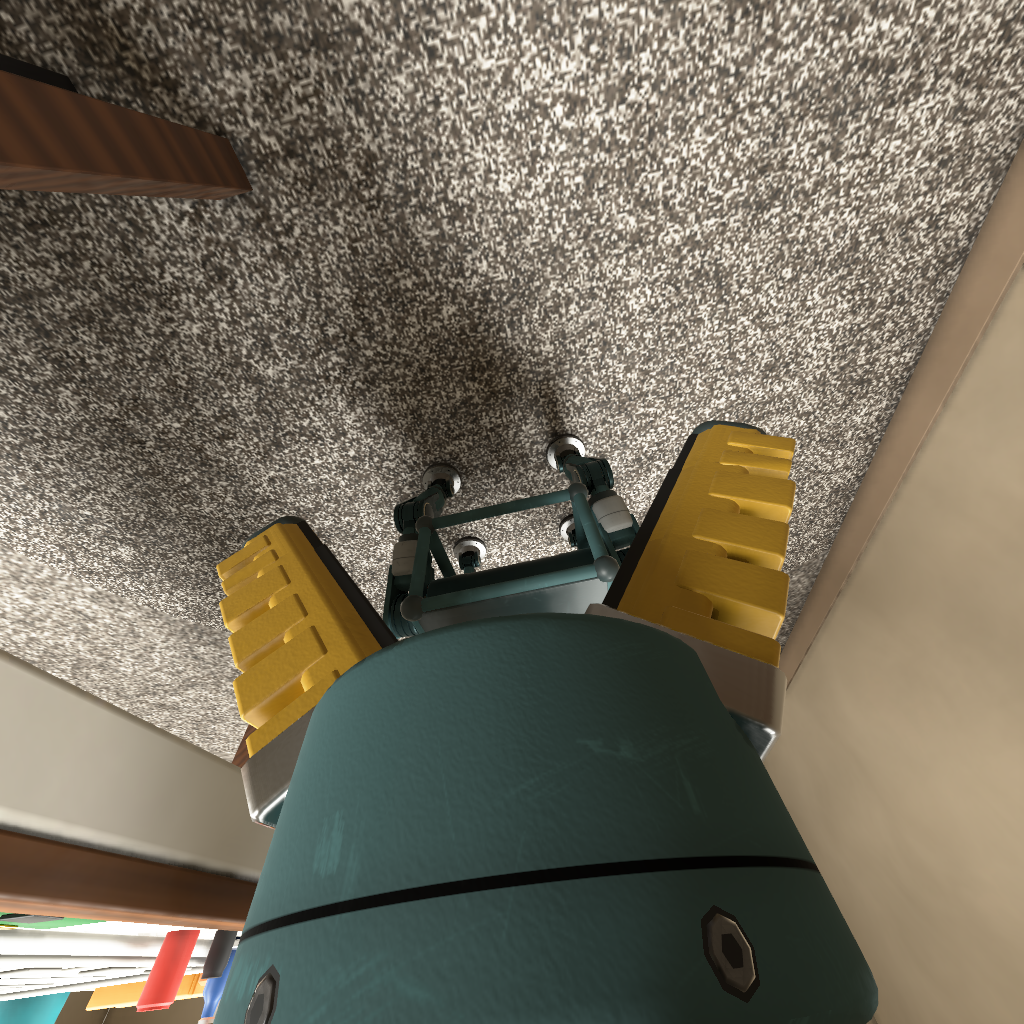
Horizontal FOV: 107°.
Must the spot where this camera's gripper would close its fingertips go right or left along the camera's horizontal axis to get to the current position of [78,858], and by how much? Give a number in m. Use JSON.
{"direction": "left", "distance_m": 0.254}

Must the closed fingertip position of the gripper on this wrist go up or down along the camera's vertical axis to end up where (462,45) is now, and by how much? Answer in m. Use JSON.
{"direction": "up", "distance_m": 0.646}

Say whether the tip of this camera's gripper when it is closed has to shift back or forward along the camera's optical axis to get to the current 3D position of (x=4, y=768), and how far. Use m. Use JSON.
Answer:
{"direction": "forward", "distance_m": 0.084}

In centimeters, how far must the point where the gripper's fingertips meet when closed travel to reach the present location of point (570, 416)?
80.5

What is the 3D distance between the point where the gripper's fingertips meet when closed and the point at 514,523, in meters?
0.95

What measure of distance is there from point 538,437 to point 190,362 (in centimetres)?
72.9

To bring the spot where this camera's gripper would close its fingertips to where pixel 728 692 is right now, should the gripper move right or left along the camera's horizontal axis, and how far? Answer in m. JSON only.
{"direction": "right", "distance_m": 0.032}

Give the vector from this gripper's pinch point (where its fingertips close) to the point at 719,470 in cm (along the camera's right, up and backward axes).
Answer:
(5.1, 0.9, 3.3)

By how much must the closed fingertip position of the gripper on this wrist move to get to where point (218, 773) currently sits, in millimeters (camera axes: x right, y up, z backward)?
(-245, -222, -198)

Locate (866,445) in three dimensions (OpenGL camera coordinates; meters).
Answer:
(0.948, 0.178, -1.001)

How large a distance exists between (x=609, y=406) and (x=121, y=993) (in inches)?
56.90

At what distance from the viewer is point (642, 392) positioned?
0.86m

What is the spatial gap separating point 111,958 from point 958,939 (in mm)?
2036

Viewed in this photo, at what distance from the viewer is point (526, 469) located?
960 mm

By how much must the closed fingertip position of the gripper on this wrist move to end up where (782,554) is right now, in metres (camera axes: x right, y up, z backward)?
(0.050, -0.008, 0.054)

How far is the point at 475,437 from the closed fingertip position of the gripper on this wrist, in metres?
0.80

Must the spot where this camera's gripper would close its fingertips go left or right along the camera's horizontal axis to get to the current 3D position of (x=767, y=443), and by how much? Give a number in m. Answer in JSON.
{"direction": "right", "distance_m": 0.064}

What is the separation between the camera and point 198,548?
1.03 meters

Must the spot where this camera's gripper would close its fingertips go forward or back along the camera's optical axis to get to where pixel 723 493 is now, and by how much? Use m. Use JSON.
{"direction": "back", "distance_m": 0.040}

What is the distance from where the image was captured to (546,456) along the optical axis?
0.92m
